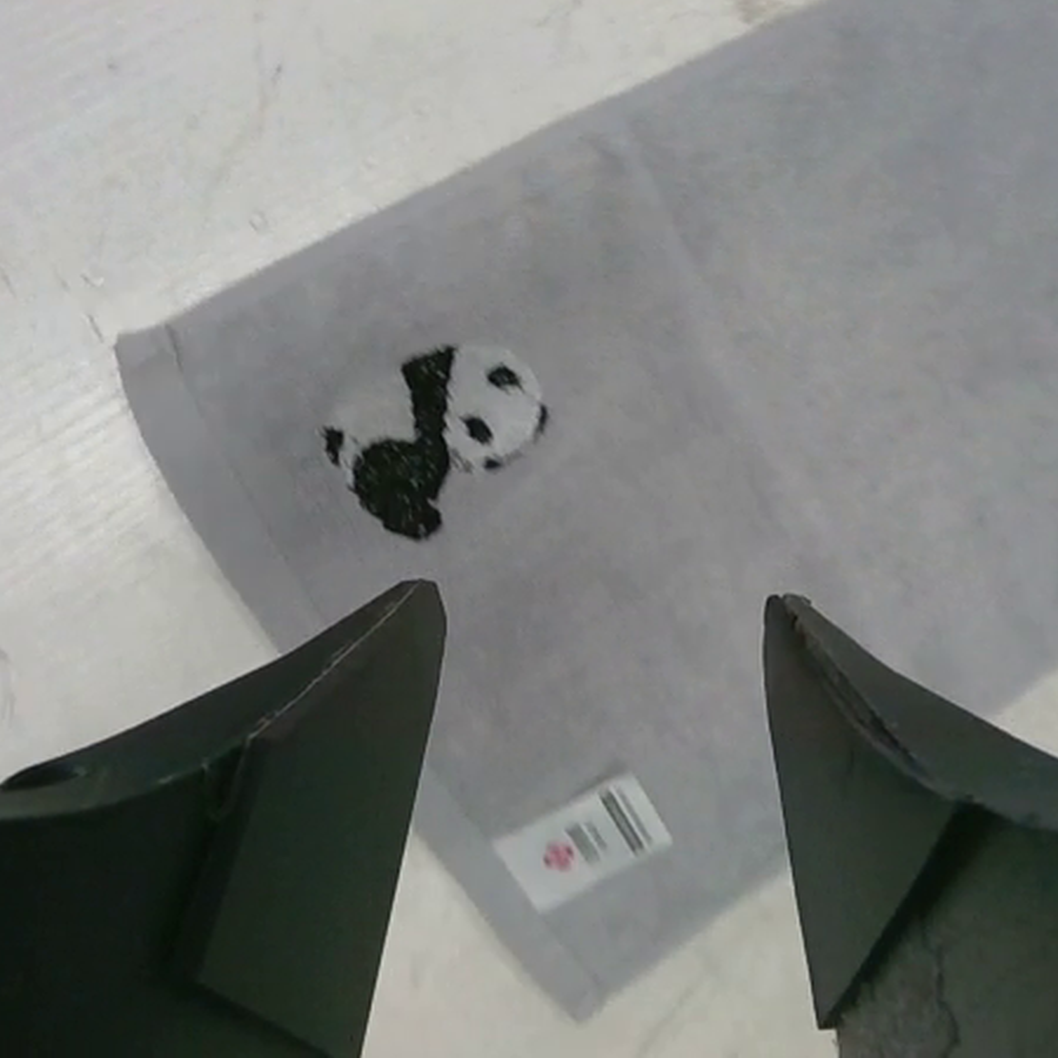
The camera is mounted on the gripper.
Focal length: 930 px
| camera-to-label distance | 12 in |
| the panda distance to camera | 10 in |
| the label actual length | 2 in |
